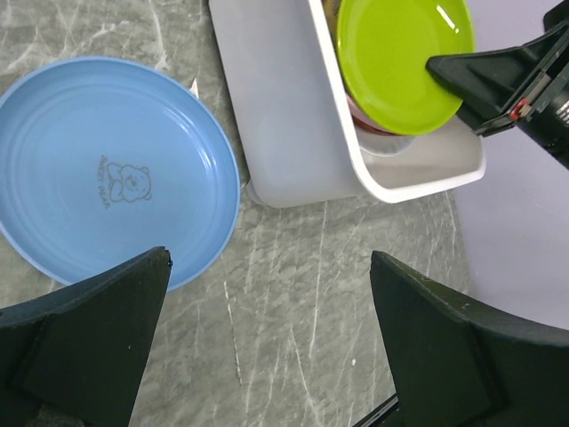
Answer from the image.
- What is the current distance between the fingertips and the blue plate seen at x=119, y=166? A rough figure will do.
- 21 cm
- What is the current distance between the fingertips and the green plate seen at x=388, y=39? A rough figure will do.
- 26 cm
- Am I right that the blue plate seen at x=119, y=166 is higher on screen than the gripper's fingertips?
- yes
